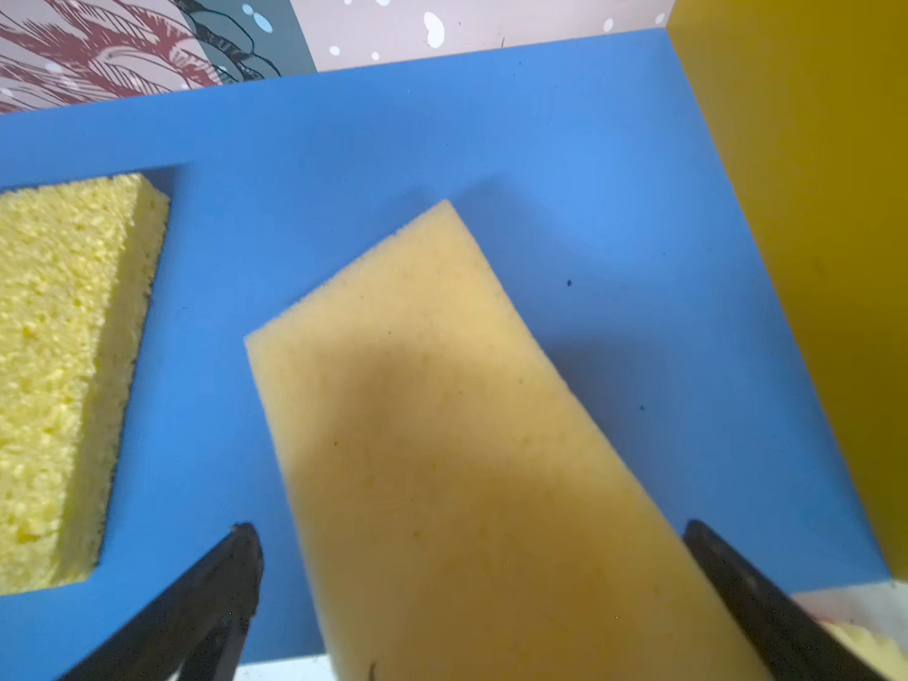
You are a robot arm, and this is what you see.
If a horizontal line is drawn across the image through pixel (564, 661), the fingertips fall above it.
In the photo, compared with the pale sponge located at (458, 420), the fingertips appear lower.
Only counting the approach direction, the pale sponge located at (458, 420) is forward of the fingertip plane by 1.8 centimeters.
